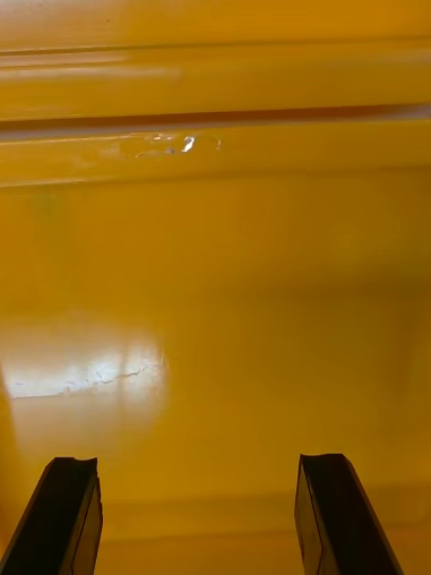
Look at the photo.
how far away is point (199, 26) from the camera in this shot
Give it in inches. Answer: Close to 6.8 inches.
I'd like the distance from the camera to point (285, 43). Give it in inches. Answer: Depth: 7.0 inches.
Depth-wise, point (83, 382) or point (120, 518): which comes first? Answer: Point (83, 382), by the look of it.
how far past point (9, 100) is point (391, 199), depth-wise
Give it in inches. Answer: That's about 3.5 inches.
